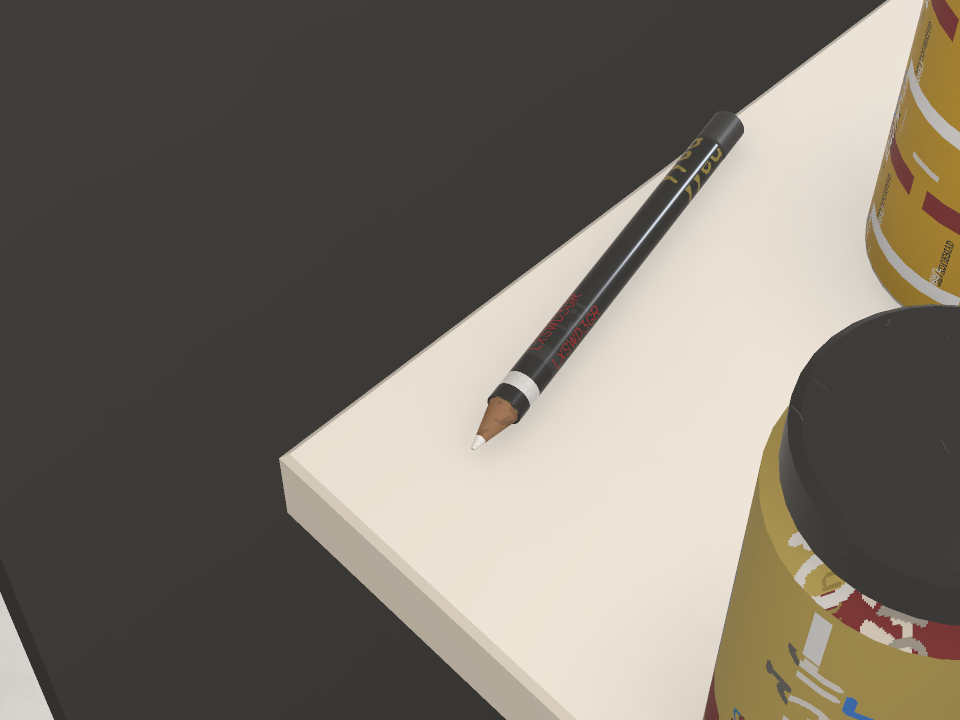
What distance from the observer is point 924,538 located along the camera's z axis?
11.31 inches

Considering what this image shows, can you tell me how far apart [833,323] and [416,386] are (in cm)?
11.2

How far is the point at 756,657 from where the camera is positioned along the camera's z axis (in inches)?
13.22

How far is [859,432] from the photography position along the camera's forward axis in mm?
299

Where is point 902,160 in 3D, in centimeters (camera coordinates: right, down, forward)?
(10.5, -5.0, 45.4)

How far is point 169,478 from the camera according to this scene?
84.7 cm

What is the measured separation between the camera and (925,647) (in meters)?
0.297

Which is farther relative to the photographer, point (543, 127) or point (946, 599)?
point (543, 127)

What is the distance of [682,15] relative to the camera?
0.936 metres

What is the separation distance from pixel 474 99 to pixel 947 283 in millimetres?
410

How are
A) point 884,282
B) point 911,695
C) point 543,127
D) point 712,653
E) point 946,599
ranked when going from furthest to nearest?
point 543,127 → point 884,282 → point 712,653 → point 911,695 → point 946,599

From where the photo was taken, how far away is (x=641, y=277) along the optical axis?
0.492 meters

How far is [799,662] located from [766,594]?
13 mm

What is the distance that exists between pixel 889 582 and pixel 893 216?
0.644ft

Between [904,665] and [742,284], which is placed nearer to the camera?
[904,665]

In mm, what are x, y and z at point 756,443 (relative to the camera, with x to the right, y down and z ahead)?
(70, 21, 460)

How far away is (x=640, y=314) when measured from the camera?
485mm
